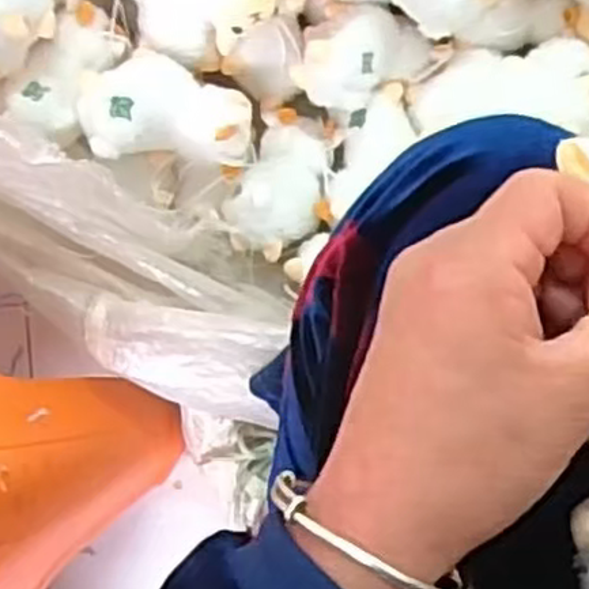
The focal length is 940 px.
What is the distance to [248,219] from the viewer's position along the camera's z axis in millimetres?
690

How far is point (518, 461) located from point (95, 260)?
0.440m

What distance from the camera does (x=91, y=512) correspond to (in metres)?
0.622

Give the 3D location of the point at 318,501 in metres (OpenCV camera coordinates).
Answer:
(0.007, 0.061, 0.280)

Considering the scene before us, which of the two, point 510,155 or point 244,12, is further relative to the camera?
point 244,12

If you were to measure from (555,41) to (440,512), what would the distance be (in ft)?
1.767

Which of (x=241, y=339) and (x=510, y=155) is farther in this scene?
(x=241, y=339)

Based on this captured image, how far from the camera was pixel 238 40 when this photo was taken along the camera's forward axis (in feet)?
2.287

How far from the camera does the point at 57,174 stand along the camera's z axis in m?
0.576

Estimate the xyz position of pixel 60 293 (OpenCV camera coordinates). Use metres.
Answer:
(-0.161, -0.001, 0.644)

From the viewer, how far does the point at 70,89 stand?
2.265 feet

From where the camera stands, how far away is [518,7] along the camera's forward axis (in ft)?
2.347

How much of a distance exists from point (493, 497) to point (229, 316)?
0.382m

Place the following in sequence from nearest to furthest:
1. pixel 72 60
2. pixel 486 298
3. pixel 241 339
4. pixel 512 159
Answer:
pixel 486 298, pixel 512 159, pixel 241 339, pixel 72 60

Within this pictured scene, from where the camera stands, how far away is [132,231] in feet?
2.032

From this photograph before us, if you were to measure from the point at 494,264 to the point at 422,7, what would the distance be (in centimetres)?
46.0

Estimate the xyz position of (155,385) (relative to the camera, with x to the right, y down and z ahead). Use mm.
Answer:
(-97, 63, 653)

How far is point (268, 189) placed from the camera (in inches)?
27.61

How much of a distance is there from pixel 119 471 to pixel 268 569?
0.405m

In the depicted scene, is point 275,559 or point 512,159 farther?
point 512,159

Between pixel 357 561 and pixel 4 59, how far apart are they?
19.54 inches

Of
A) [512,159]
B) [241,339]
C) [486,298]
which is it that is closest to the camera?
[486,298]

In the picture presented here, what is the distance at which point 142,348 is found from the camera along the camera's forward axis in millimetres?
634
